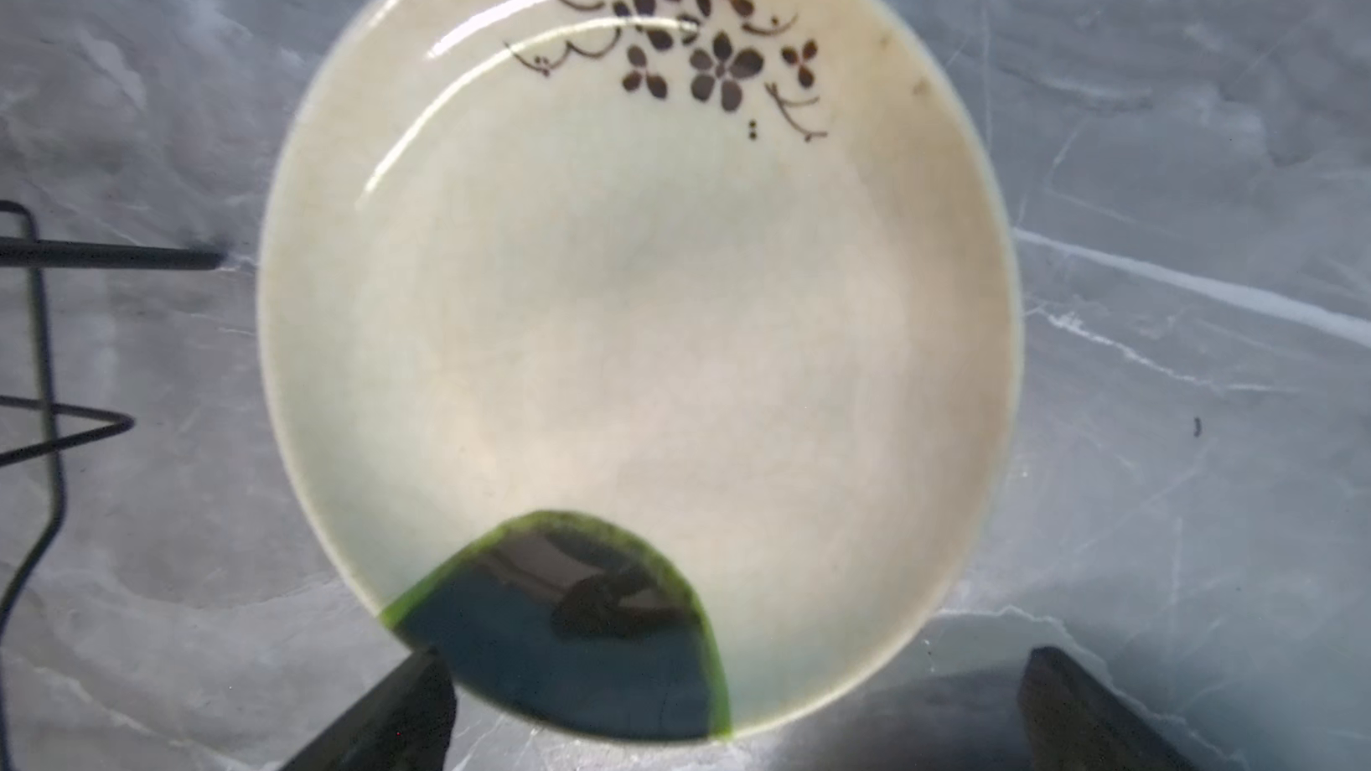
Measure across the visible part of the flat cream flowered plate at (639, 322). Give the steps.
Actual span ≈ 15.3 cm
Edge pixels: (257, 317), (1022, 317)
Apparent span = 1022 − 257 = 765 px
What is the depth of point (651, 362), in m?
0.135
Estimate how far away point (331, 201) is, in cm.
11.9
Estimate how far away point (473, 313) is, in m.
0.135
